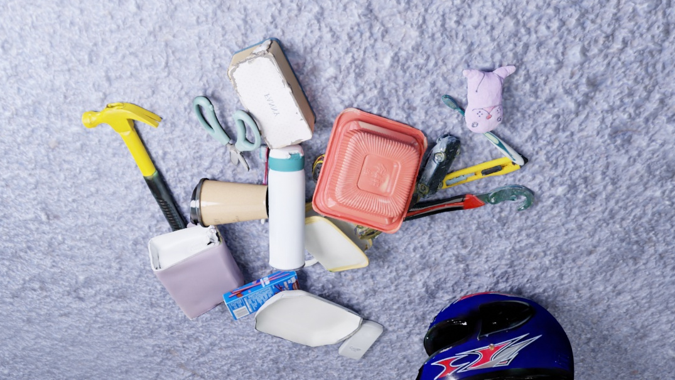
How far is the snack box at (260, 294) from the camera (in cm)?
121.0
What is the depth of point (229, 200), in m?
1.01
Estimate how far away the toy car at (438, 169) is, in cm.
98.6
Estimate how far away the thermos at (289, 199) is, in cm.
102.3
